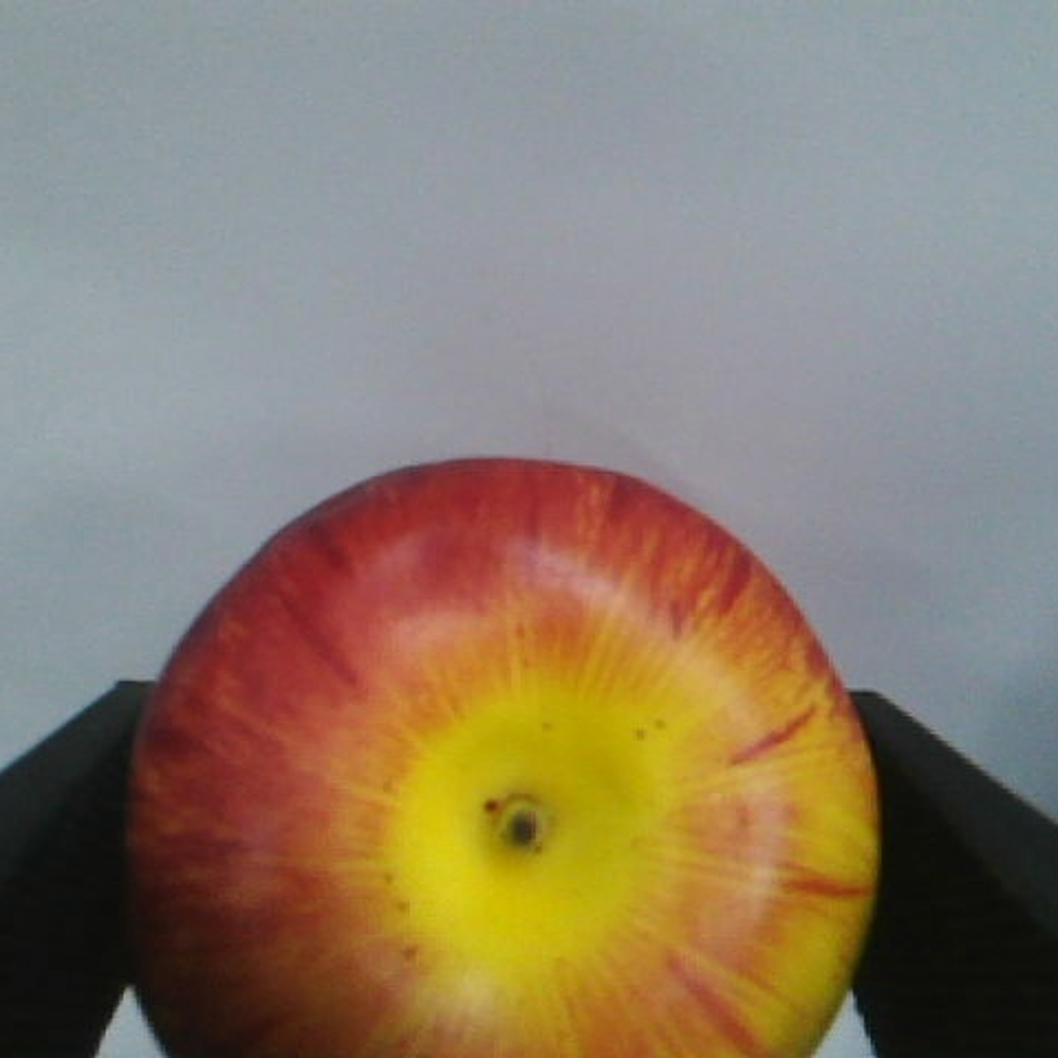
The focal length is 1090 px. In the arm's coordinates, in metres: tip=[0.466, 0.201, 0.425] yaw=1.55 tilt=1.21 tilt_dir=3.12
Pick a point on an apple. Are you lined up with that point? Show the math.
Apple: pixel (508, 748)
Where the gripper would land, going straight down: (497, 760)
Error right in the picture ≈ -0.001 m
Error up in the picture ≈ -0.016 m
Picture right, in the arm's axes = (cos(yaw), sin(yaw)) = (cos(1.55), sin(1.55)) = (0.021, 1.000)
Picture up, in the arm's axes = (-sin(yaw), cos(yaw)) = (-1.000, 0.021)
Move = error right × picture right + error up × picture up = -0.001 × (0.021, 1.000) + (-0.016) × (-1.000, 0.021) = (0.016, -0.001) m
Target = tip + move = (0.466, 0.201) + (0.016, -0.001) = (0.482, 0.200) m
Length of the move = √(0.016² + (-0.001)²) = 0.016 m
Lined up (within 0.02 m)? 0.016 < 0.02, so yes
